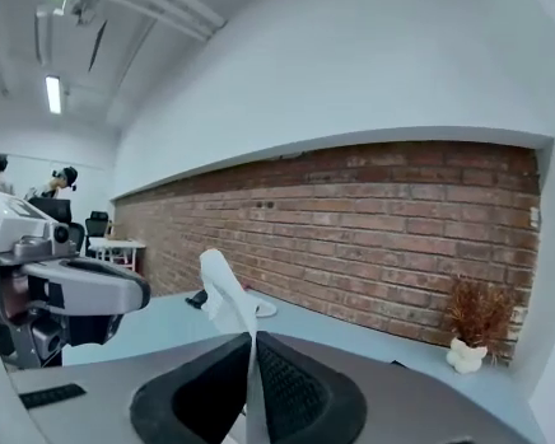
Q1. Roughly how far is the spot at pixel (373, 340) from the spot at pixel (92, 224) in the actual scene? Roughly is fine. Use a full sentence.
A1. The spot at pixel (373, 340) and the spot at pixel (92, 224) sit about 412 cm from each other.

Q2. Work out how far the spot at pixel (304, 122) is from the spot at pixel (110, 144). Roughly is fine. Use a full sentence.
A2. The distance of the spot at pixel (304, 122) from the spot at pixel (110, 144) is about 480 cm.

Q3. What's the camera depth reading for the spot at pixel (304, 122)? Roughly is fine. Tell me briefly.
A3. The depth of the spot at pixel (304, 122) is 72 cm.

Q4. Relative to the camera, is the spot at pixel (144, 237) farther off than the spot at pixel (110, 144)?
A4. No.

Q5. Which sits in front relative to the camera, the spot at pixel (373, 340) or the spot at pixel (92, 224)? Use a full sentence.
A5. Of the two, the spot at pixel (373, 340) and the spot at pixel (92, 224), the one nearest the camera is the spot at pixel (373, 340).

